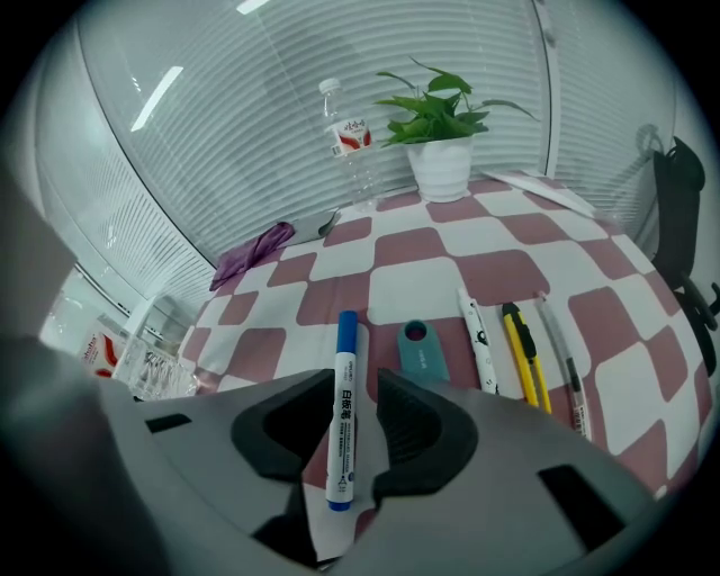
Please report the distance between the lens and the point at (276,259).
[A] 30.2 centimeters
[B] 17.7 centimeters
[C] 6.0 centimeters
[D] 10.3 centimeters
[A]
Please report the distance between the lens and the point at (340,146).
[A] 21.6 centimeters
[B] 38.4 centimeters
[A]
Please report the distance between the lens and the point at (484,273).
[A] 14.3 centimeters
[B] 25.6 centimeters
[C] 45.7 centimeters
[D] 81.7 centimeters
[A]
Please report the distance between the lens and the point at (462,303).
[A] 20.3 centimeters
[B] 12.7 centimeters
[B]
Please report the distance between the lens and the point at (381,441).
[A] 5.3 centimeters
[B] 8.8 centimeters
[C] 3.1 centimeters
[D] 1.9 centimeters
[B]
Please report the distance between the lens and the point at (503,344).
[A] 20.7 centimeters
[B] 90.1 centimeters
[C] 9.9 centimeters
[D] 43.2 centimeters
[C]
